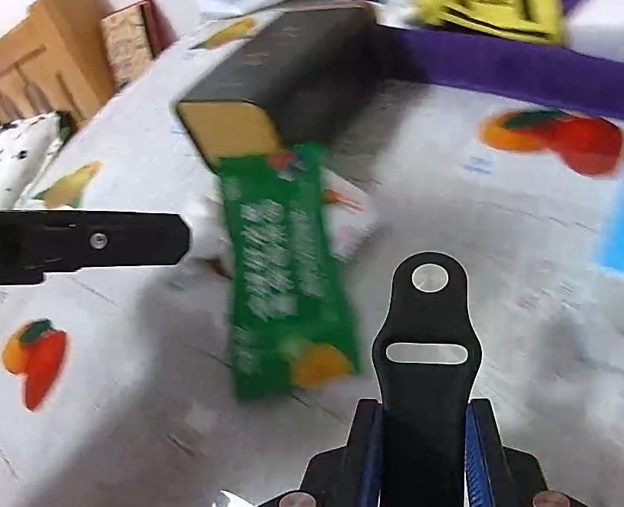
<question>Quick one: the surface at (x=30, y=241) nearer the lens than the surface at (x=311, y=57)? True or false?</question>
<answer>true</answer>
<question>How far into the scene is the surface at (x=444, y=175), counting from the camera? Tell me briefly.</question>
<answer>Estimated at 23.8cm.</answer>
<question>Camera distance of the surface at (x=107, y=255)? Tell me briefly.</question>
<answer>About 15.4cm from the camera.</answer>
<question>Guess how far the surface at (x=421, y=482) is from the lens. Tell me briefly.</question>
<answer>10.2cm from the camera.</answer>
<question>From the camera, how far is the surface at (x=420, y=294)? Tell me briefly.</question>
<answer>12.6cm or so.</answer>
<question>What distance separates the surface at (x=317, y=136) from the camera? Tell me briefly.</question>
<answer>26.8cm from the camera.</answer>
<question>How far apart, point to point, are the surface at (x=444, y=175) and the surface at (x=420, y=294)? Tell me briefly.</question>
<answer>Straight line: 13.0cm.</answer>
